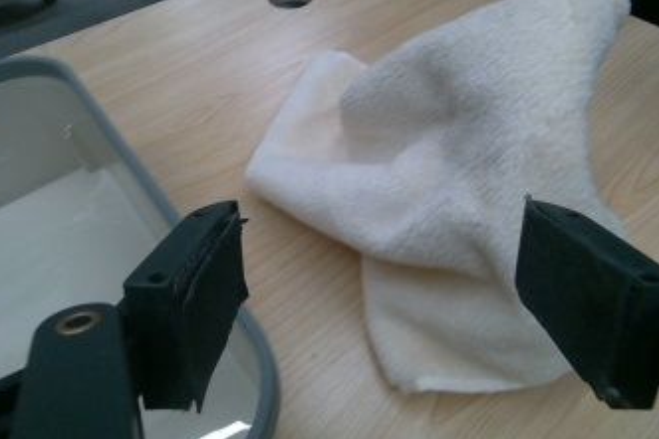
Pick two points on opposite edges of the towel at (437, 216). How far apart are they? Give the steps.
Actual span ≈ 17.6 cm
Edges: (437, 28), (437, 390)
Span in pixels = 390 − 28 = 362 px
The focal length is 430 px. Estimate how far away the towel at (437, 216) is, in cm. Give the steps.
Depth = focal length × actual span / span in pixels = 430 × 17.6 / 362 = 20.9 cm
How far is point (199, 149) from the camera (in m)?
0.33
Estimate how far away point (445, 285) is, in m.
0.21
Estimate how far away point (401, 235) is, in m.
0.20
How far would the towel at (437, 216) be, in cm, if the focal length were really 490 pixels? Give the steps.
Depth = focal length × actual span / span in pixels = 490 × 17.6 / 362 = 23.8 cm
